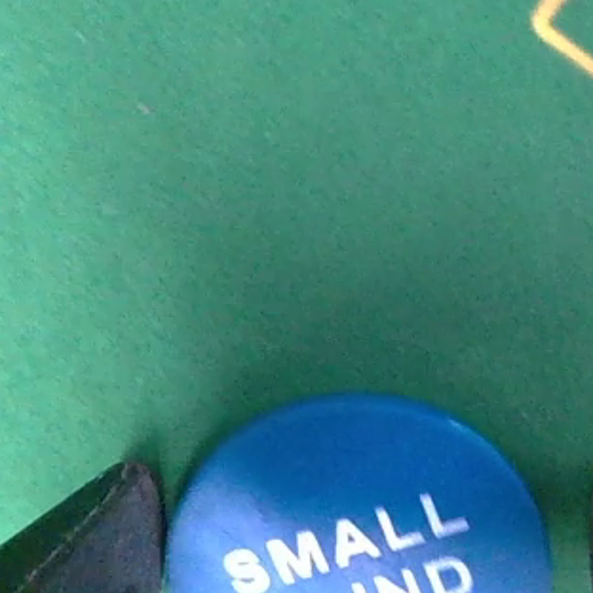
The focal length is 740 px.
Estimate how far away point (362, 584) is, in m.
0.09
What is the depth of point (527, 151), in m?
0.08
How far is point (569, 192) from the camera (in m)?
0.09
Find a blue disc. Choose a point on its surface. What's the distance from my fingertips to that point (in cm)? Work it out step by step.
Where the fingertips would meet: at (379, 511), depth ≈ 9.5 cm
Blue disc: at (360, 555), depth ≈ 9.1 cm
Ahead = object depth - fingertip depth = 9.1 - 9.5 = -0.4 cm
Right of the fingertips ≈ -0.2 cm
Down from the fingertips ≈ 0.4 cm
Total distance = sqrt(ahead^2 + right^2 + down^2) = sqrt((-0.4)^2 + (-0.2)^2 + 0.4^2) = 0.6 cm
